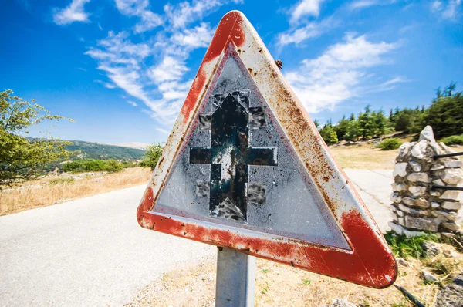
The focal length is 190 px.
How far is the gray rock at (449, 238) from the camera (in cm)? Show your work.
Edges: (440, 235), (457, 237)
Real size ≈ 26.3 cm
Size in pixels = √((457 − 440)² + (237 − 235)²) = 17 px
Depth = focal length × real size ÷ size in pixels = 190 × 26.3 ÷ 17 = 293.9 cm
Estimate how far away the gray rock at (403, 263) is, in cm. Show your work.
Edges: (396, 258), (410, 267)
Real size ≈ 21.5 cm
Size in pixels = √((410 − 396)² + (267 − 258)²) = 17 px
Depth = focal length × real size ÷ size in pixels = 190 × 21.5 ÷ 17 = 240.3 cm
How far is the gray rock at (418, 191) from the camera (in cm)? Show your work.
Edges: (408, 189), (426, 190)
Real size ≈ 28.4 cm
Size in pixels = √((426 − 408)² + (190 − 189)²) = 18 px
Depth = focal length × real size ÷ size in pixels = 190 × 28.4 ÷ 18 = 299.8 cm
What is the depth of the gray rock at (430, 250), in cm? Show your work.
Edges: (422, 249), (440, 249)
Real size ≈ 24.6 cm
Size in pixels = 440 − 422 = 18 px
Depth = focal length × real size ÷ size in pixels = 190 × 24.6 ÷ 18 = 259.7 cm
